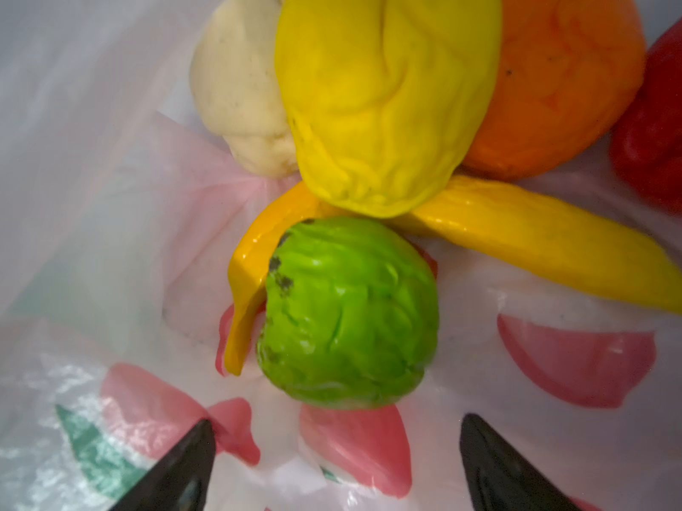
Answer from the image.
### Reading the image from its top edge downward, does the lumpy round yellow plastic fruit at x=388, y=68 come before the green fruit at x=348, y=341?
yes

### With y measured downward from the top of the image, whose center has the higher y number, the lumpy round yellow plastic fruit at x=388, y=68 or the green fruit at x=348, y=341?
the green fruit

